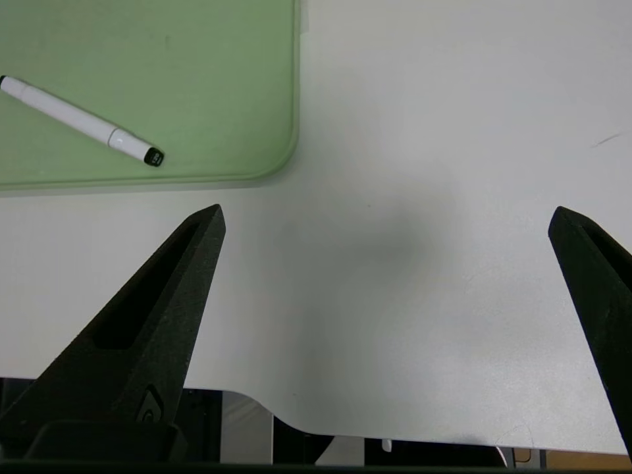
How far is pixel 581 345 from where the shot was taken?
24.4 cm

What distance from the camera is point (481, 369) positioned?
0.257 m

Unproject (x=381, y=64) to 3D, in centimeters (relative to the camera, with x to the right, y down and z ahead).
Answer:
(4.5, -11.9, 29.2)

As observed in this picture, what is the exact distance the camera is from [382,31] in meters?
0.294

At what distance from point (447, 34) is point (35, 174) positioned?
32.6 cm

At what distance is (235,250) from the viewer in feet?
0.999

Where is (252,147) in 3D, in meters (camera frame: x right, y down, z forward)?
(-0.044, -0.063, 0.307)

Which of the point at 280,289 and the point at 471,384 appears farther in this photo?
the point at 280,289

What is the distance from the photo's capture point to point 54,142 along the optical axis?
34.7cm

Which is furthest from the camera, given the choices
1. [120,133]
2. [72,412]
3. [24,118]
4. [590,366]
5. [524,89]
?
[24,118]

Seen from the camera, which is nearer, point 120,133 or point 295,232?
point 295,232

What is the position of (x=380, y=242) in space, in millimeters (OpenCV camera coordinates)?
(43, 4, 280)

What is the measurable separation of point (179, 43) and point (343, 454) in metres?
0.317

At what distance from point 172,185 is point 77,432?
0.915 feet

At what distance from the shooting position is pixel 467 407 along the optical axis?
0.257 metres

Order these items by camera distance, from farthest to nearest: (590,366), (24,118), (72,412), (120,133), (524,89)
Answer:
(24,118), (120,133), (524,89), (590,366), (72,412)

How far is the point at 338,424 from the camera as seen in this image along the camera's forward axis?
0.275 meters

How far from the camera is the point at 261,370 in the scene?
292mm

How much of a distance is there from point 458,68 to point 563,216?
0.203 metres

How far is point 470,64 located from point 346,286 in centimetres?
16.9

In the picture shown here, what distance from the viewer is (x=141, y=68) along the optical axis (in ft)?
1.100

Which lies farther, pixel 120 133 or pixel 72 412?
pixel 120 133

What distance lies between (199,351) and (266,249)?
0.086 m
